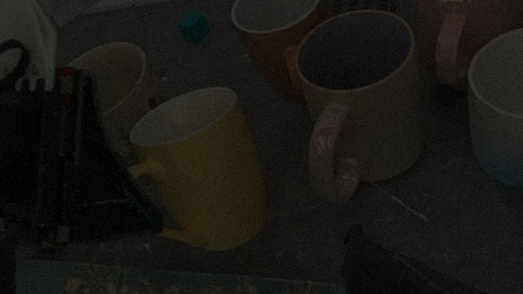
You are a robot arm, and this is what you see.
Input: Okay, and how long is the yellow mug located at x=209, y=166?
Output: 115 millimetres.
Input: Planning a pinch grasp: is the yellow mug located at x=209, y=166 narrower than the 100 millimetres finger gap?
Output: Yep.
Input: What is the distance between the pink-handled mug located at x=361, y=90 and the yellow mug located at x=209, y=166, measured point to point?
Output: 118 millimetres.
